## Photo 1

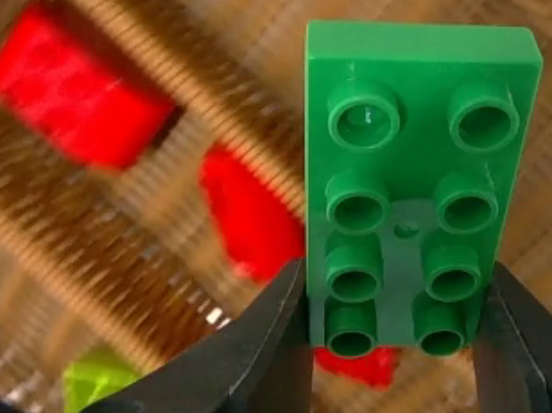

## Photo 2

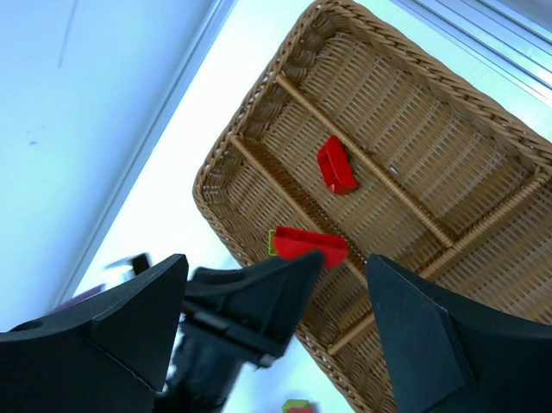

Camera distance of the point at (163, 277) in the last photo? From where the picture was taken, the point at (163, 277) in the last photo is about 11.7 centimetres away.
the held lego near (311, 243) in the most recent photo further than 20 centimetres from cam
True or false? True
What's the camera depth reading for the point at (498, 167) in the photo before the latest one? The z-distance from the camera to the point at (498, 167) in the photo before the latest one is 10.6 centimetres.
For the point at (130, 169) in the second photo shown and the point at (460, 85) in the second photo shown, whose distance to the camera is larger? Out of the point at (130, 169) in the second photo shown and the point at (460, 85) in the second photo shown, the one further from the camera is the point at (130, 169) in the second photo shown.
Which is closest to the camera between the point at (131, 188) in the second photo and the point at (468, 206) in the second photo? Weighing the point at (131, 188) in the second photo against the point at (468, 206) in the second photo for camera distance, the nearer is the point at (468, 206) in the second photo.
